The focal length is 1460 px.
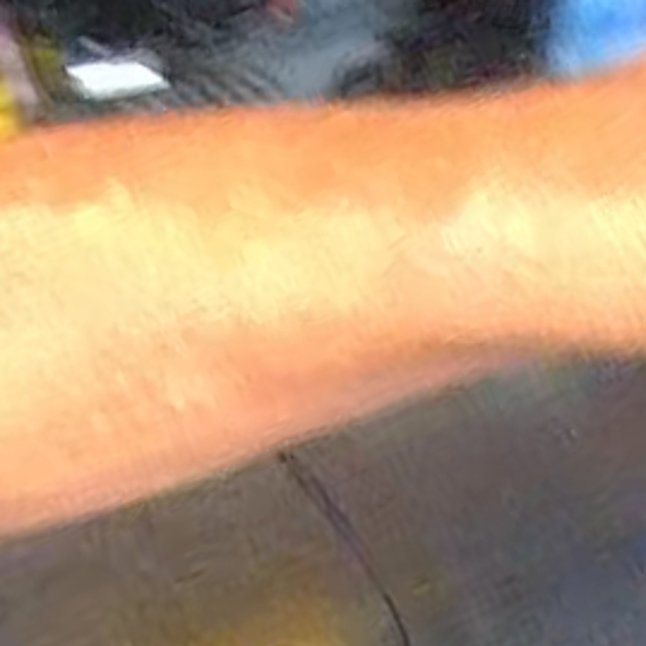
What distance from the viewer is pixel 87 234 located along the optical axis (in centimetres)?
26.7

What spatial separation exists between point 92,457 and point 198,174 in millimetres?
56

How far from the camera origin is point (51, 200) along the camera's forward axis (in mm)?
274

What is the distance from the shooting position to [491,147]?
0.791 ft

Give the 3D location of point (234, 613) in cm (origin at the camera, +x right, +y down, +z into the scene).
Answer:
(-5.2, 17.0, 88.7)

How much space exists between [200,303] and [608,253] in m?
0.073

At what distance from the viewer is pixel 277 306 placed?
0.826 feet

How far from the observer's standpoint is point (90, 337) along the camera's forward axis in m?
0.267

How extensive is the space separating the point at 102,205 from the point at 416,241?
2.55 inches

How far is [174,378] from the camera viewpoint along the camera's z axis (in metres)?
0.265

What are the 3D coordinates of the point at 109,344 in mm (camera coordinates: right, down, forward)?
(-38, 4, 266)

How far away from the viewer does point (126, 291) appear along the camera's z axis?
0.263 m

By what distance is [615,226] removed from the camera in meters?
0.224

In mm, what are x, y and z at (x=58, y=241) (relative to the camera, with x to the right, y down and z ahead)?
(-48, -15, 269)

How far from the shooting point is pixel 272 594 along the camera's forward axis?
2.914 ft
